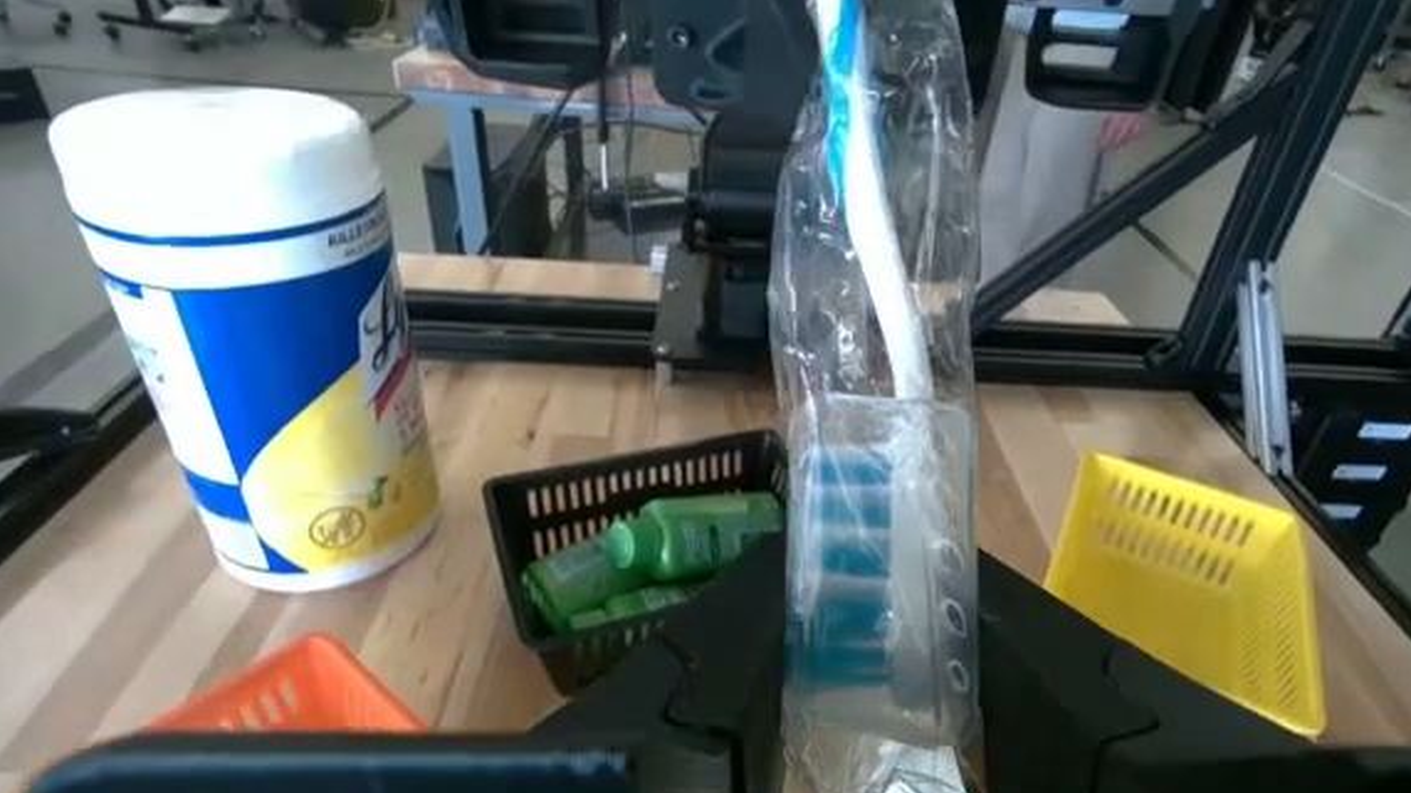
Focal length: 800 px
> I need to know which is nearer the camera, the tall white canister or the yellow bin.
tall white canister
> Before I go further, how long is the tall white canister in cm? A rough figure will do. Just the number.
22
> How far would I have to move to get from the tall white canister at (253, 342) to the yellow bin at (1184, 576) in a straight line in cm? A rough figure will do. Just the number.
47
